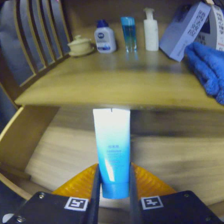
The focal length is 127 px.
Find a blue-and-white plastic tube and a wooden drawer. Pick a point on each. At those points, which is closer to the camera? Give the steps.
Blue-and-white plastic tube: pixel (112, 148), depth ≈ 12.4 cm
Wooden drawer: pixel (135, 156), depth ≈ 22.7 cm
Depths: 12.4 < 22.7
Answer: blue-and-white plastic tube
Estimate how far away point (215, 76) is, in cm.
12.7
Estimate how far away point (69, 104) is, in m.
0.18
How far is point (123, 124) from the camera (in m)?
0.13
